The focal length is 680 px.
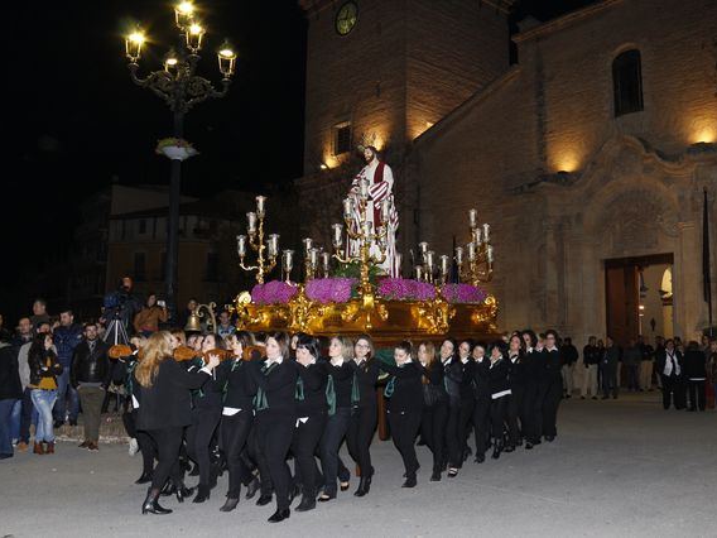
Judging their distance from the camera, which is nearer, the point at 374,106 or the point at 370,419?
the point at 370,419

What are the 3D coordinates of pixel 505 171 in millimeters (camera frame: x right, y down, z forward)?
(6058, -4030, 27993)

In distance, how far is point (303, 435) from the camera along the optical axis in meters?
7.09

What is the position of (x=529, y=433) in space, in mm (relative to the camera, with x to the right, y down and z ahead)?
(2735, 2633, 10865)

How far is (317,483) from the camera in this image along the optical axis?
7639 millimetres

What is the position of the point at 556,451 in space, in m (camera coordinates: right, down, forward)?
(3.00, 2.77, 10.30)

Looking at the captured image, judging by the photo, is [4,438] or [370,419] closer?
[370,419]

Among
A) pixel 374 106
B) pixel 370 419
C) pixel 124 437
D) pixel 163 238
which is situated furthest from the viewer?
pixel 163 238

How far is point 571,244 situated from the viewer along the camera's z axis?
25424 mm

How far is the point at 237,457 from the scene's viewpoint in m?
7.09

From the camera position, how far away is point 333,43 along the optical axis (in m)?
36.2

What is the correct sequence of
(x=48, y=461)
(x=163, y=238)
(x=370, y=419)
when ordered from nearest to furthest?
(x=370, y=419) → (x=48, y=461) → (x=163, y=238)

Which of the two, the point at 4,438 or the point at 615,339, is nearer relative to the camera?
the point at 4,438

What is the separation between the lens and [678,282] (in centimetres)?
2252

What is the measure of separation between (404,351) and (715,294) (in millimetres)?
16790

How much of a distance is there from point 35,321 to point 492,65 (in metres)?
30.4

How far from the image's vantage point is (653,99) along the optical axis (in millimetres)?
24226

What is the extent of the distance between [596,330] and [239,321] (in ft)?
50.3

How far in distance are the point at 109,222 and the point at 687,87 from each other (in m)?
49.3

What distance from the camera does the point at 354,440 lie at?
7.96 meters

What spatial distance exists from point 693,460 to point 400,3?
2850 cm

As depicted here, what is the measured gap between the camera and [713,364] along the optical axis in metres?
16.6

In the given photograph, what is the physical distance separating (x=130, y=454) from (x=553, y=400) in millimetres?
6731
